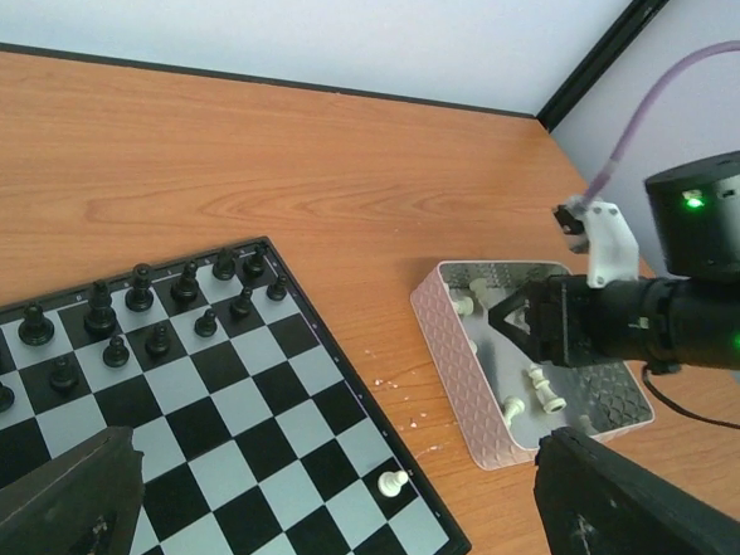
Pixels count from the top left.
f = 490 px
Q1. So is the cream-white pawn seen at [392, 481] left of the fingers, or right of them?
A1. right

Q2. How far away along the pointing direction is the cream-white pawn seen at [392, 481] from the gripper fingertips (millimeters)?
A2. 168 mm

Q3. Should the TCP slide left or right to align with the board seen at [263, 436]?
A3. left

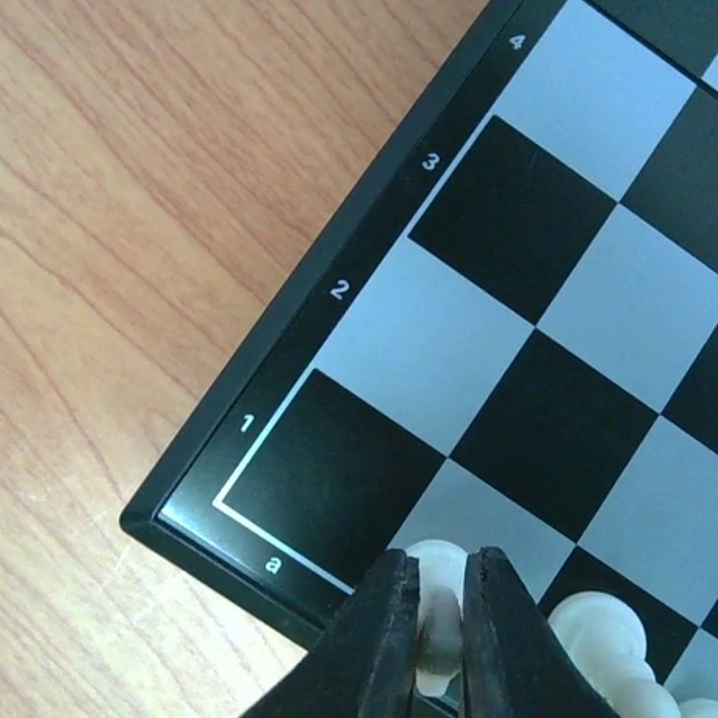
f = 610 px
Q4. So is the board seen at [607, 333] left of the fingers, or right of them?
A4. right

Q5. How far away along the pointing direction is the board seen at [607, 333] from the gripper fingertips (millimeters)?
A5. 45 mm

